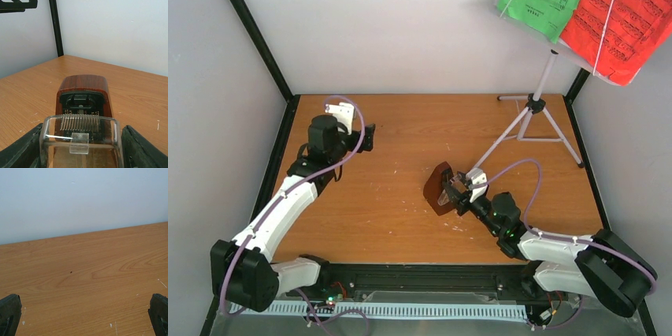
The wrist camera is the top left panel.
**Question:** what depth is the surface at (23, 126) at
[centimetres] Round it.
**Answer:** 34

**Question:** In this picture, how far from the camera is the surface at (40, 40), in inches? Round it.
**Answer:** 31

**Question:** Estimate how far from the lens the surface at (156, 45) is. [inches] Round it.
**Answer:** 20

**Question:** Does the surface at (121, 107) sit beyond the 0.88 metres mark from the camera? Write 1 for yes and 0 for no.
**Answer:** 0

